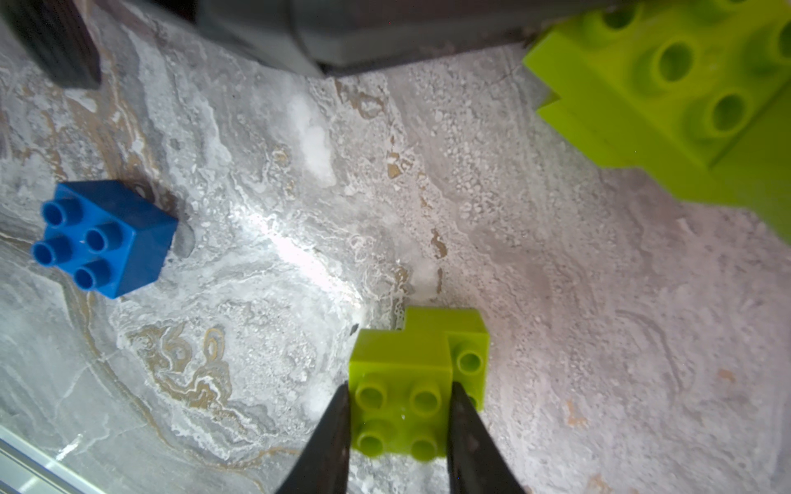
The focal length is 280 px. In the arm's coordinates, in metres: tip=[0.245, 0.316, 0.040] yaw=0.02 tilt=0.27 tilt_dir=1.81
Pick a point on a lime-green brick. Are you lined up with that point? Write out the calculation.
Lime-green brick: pixel (405, 366)
Where the gripper would land: (397, 400)
Error right in the picture ≈ 0.002 m
Error up in the picture ≈ 0.018 m
Picture right, in the arm's axes = (cos(yaw), sin(yaw)) = (cos(0.02), sin(0.02)) = (1.000, 0.020)
Picture up, in the arm's axes = (-sin(yaw), cos(yaw)) = (-0.020, 1.000)
Move = error right × picture right + error up × picture up = 0.002 × (1.000, 0.020) + 0.018 × (-0.020, 1.000) = (0.002, 0.018) m
New position = tip + move = (0.245, 0.316) + (0.002, 0.018) = (0.247, 0.334) m
Distance to move = √(0.002² + 0.018²) = 0.018 m
Lined up (within 0.02 m)? 0.018 < 0.02, so yes
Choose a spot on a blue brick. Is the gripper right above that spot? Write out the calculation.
Blue brick: pixel (108, 234)
Where the gripper would land: (397, 400)
Error right in the picture ≈ -0.104 m
Error up in the picture ≈ 0.051 m
Picture right, in the arm's axes = (cos(yaw), sin(yaw)) = (cos(0.02), sin(0.02)) = (1.000, 0.020)
Picture up, in the arm's axes = (-sin(yaw), cos(yaw)) = (-0.020, 1.000)
Move = error right × picture right + error up × picture up = -0.104 × (1.000, 0.020) + 0.051 × (-0.020, 1.000) = (-0.105, 0.049) m
New position = tip + move = (0.245, 0.316) + (-0.105, 0.049) = (0.140, 0.365) m
Distance to move = √((-0.105)² + 0.049²) = 0.116 m
Lined up (within 0.02 m)? 0.116 ≥ 0.02, so no
